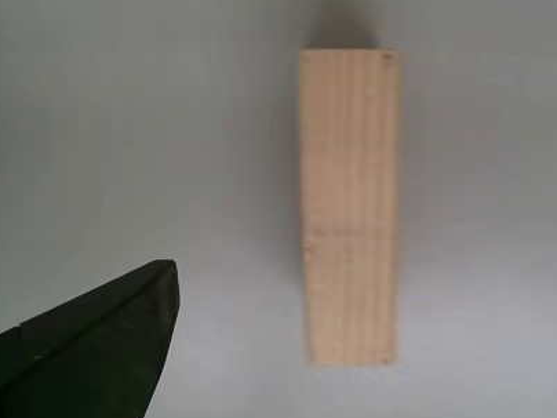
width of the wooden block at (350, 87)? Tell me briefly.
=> I'd put it at 3.5cm.
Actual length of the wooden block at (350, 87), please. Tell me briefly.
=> It comes to about 12.2cm.
